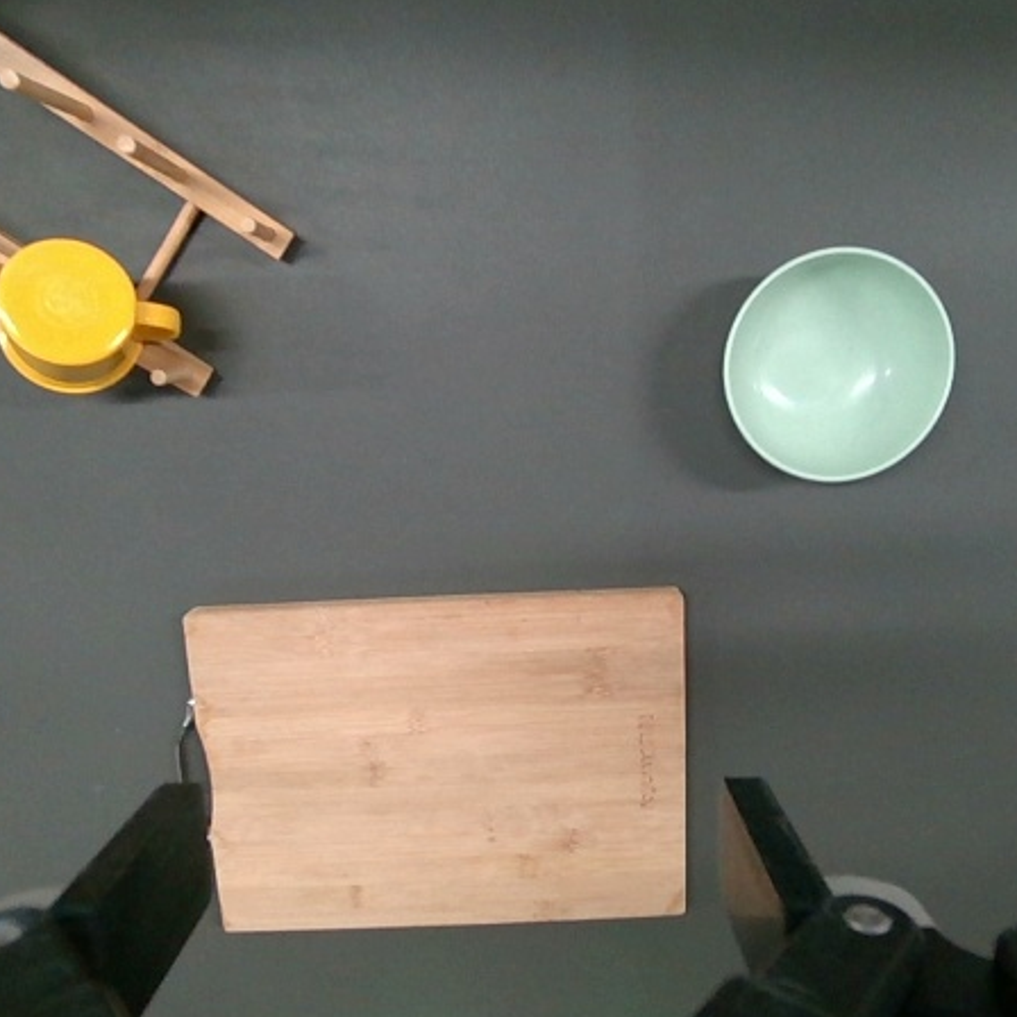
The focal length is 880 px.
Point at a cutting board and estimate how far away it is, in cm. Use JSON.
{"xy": [432, 761], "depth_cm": 59.7}
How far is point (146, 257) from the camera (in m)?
0.549
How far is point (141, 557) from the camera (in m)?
0.585
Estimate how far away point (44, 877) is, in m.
0.628
